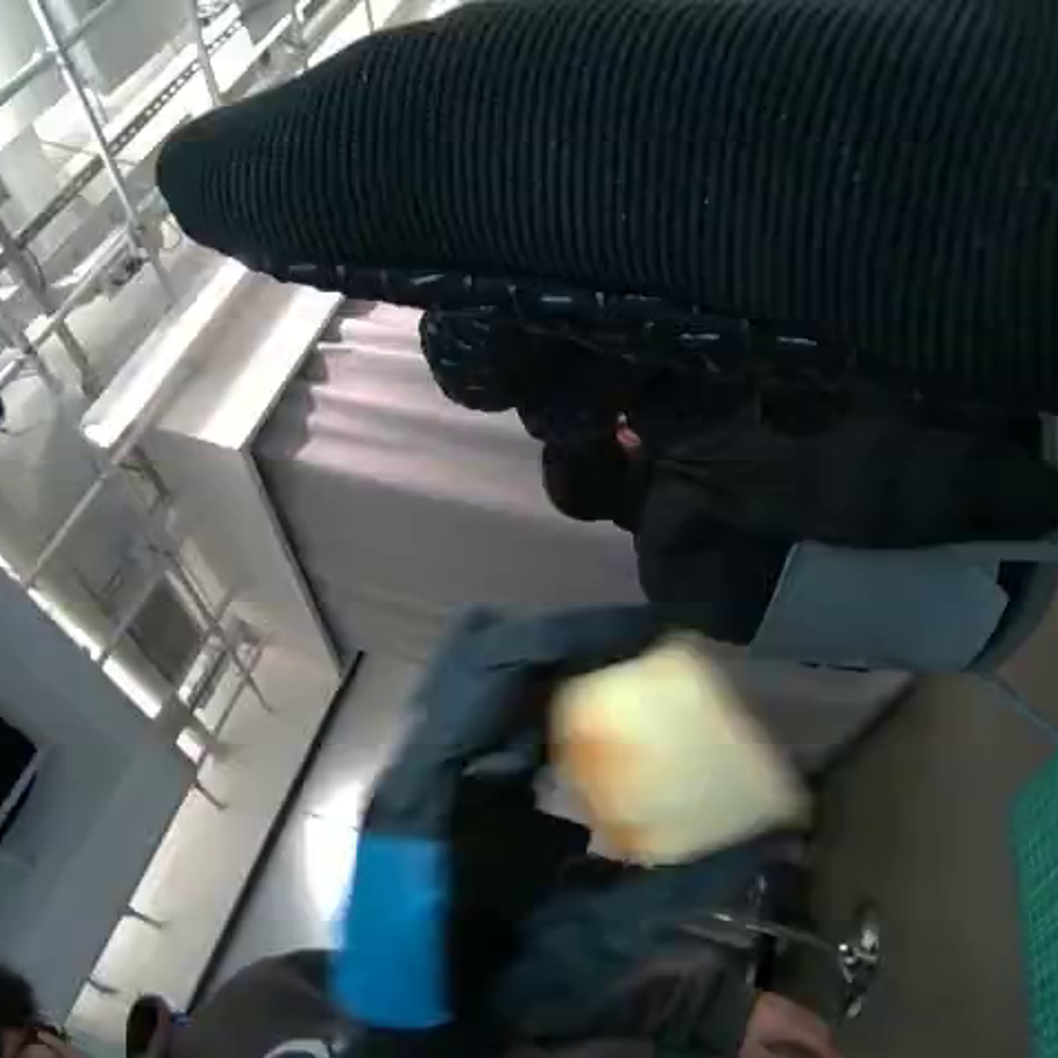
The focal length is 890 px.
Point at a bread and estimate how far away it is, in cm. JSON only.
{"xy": [660, 747], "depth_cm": 20.8}
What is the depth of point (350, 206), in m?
0.08
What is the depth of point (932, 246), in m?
0.06
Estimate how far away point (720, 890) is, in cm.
21.6
